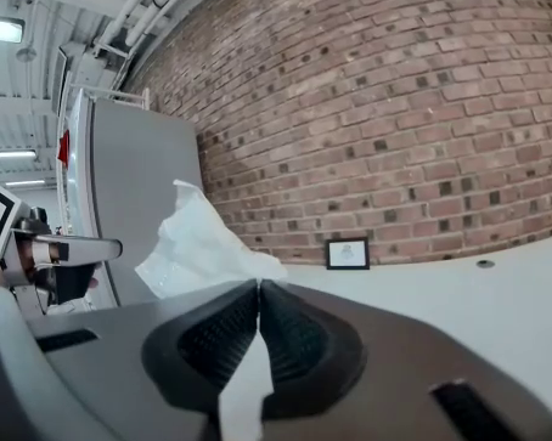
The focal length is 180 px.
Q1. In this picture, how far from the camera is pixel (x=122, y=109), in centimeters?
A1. 48.8cm

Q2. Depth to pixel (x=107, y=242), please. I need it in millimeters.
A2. 179mm

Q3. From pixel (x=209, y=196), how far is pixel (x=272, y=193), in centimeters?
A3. 39.0cm

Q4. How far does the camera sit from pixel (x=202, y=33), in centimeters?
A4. 76.0cm

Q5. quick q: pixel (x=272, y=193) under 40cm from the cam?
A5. nope

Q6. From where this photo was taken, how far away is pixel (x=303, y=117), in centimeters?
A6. 63.8cm

